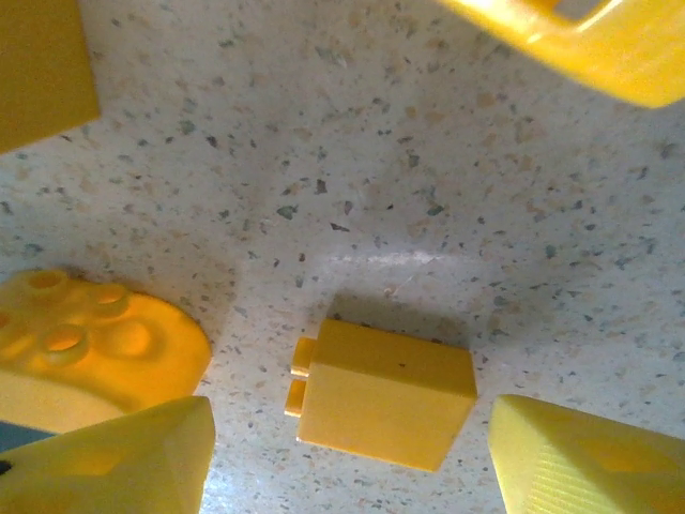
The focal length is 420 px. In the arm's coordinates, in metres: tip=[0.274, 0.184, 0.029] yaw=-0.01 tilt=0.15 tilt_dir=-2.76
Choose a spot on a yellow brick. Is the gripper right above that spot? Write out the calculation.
Yellow brick: pixel (385, 395)
Going straight down, the gripper lands at: (353, 396)
Error right in the picture: about 0.007 m
Error up in the picture: about 0.001 m
Picture right, in the arm's axes = (cos(yaw), sin(yaw)) = (cos(-0.01), sin(-0.01)) = (1.000, -0.010)
Picture up, in the arm's axes = (-sin(yaw), cos(yaw)) = (0.010, 1.000)
Move = error right * picture right + error up * picture up = 0.007 * (1.000, -0.010) + 0.001 * (0.010, 1.000) = (0.007, 0.001) m
Goal = tip + move = (0.274, 0.184) + (0.007, 0.001) = (0.281, 0.185) m
Length of the move = sqrt(0.007^2 + 0.001^2) = 0.007 m
Lined up (within 0.02 m)? 0.007 < 0.02, so yes
